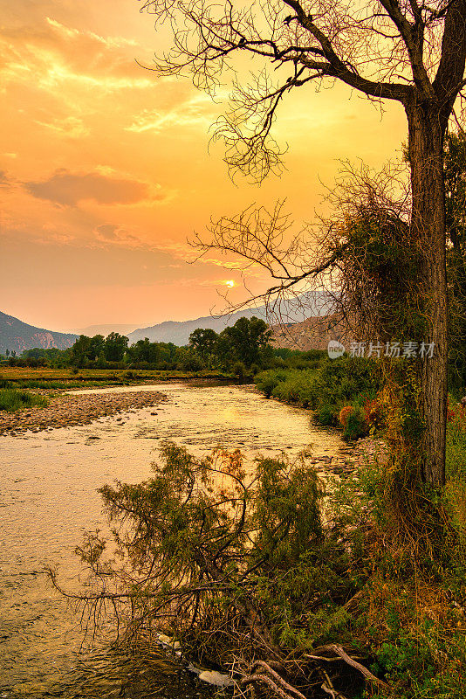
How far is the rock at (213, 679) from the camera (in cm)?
389.6
